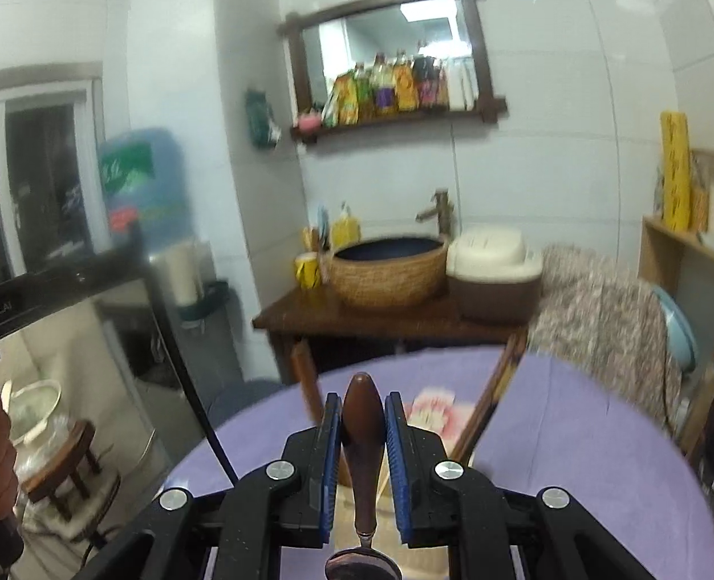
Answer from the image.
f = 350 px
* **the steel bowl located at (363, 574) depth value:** 8.8 cm
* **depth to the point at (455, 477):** 7.2 cm
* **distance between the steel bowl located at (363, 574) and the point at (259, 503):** 5.8 cm
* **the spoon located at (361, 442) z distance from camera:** 10.9 cm
